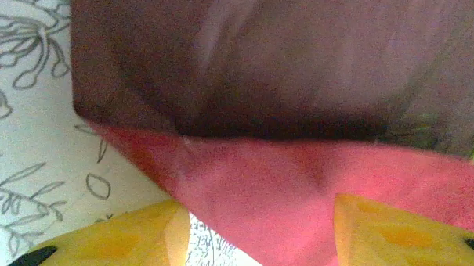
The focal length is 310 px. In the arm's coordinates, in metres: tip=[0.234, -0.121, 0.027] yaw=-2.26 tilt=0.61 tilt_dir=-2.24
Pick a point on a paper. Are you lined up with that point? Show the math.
Paper: at (65, 181)
Spot straight below the gripper: (237, 187)
Gap right in the picture ≈ -0.046 m
Gap up in the picture ≈ 0.022 m
Picture right, in the arm's axes = (cos(yaw), sin(yaw)) = (cos(-2.26), sin(-2.26)) = (-0.636, -0.772)
Picture up, in the arm's axes = (-sin(yaw), cos(yaw)) = (0.772, -0.636)
Move = gap right · picture right + gap up · picture up = -0.046 · (-0.636, -0.772) + 0.022 · (0.772, -0.636) = (0.046, 0.022) m
Goal = tip + move = (0.234, -0.121) + (0.046, 0.022) = (0.280, -0.099) m
Length of the move = √(0.046² + 0.022²) = 0.051 m
Lined up (within 0.02 m)? 0.051 ≥ 0.02, so no
